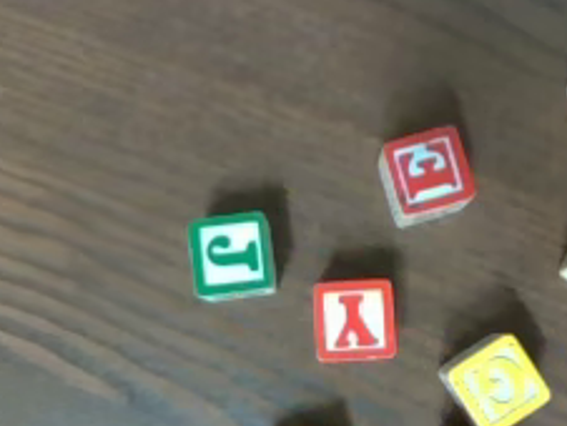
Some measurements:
Facing the same way as the lens, would the yellow cube at 492,382 be off to your right or left? Answer: Right
To set a cup down as far from the yellow cube at 492,382 as possible, which side of the image should it go on, left or right? Answer: Left
